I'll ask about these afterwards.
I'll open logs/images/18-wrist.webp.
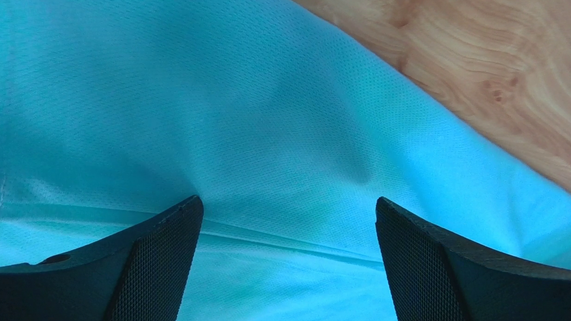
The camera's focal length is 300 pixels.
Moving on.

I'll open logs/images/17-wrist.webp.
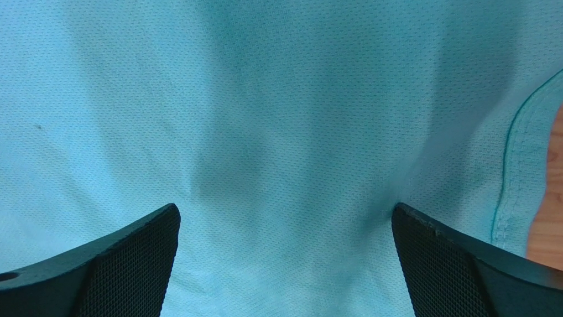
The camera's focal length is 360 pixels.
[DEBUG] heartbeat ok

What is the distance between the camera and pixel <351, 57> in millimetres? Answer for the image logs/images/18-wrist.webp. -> 128
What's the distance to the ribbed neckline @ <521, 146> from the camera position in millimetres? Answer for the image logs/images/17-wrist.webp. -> 130
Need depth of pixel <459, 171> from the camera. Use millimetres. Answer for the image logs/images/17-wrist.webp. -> 138
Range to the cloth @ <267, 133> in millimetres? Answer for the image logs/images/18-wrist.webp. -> 142
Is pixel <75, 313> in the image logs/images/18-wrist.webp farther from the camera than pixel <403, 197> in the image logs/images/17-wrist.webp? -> No.
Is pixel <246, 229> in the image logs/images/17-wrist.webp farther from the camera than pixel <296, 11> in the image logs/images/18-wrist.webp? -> Yes.
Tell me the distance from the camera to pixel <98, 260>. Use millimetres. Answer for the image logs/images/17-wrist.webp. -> 88
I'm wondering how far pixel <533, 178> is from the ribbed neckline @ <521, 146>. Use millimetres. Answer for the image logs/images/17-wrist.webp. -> 15
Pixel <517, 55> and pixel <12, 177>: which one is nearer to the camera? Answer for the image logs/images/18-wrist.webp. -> pixel <12, 177>
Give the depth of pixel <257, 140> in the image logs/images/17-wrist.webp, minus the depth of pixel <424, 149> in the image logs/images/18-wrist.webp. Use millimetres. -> -25
